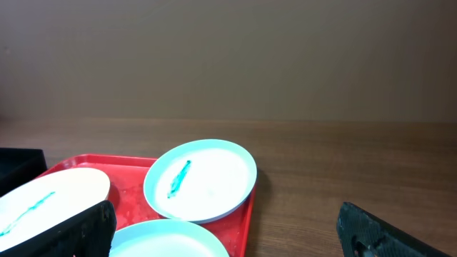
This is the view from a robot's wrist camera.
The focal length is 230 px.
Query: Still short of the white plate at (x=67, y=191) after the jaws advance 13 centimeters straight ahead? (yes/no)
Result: Yes.
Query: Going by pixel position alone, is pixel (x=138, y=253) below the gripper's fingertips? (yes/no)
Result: Yes.
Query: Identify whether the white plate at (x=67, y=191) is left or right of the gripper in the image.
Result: Left.
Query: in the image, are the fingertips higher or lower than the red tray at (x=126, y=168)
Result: Lower.
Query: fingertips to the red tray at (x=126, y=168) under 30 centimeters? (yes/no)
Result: No.
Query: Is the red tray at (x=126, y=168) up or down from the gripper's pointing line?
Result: Down.
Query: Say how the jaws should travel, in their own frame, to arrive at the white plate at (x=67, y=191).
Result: Left: 28.0 centimeters, down: 19.8 centimeters and forward: 24.5 centimeters.
